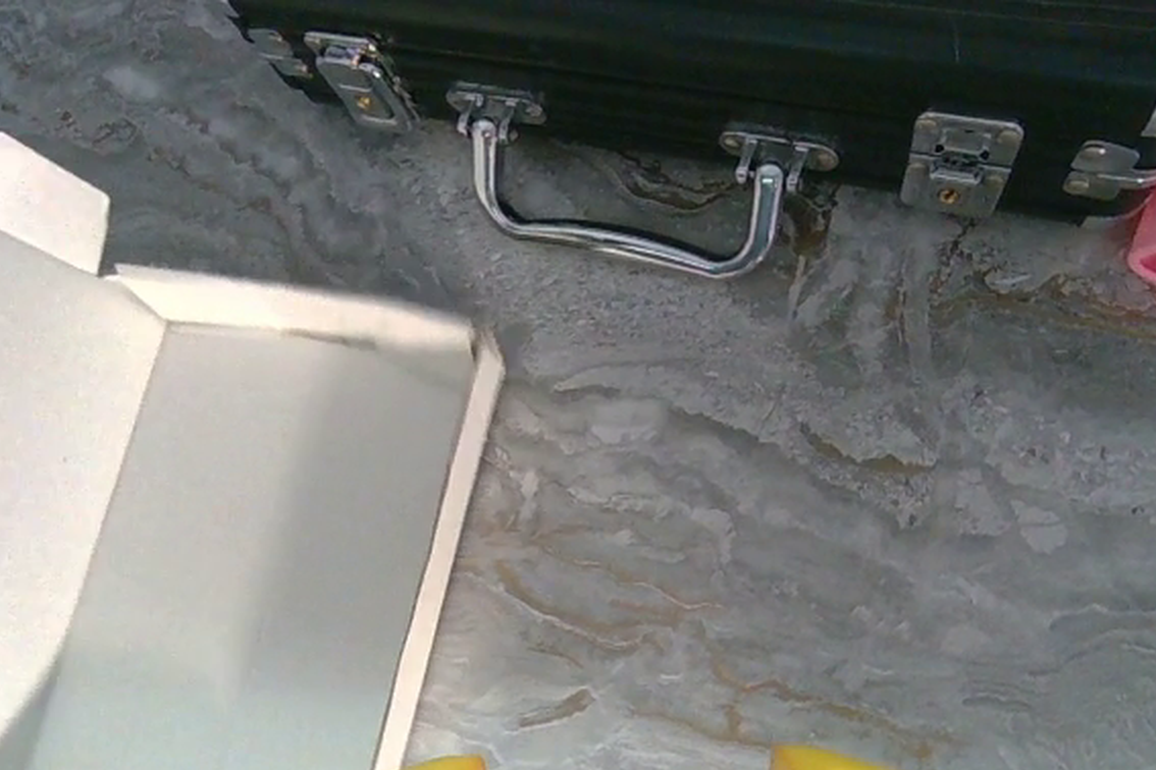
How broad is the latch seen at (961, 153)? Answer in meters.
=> My estimate is 0.03 m.
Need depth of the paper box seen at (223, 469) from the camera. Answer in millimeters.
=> It's roughly 283 mm from the lens.
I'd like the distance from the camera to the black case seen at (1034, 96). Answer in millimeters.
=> Estimated at 190 mm.
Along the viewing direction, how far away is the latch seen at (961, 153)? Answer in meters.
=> Around 0.21 m.
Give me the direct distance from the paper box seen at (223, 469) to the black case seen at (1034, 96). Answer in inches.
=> Somewhere around 11 in.
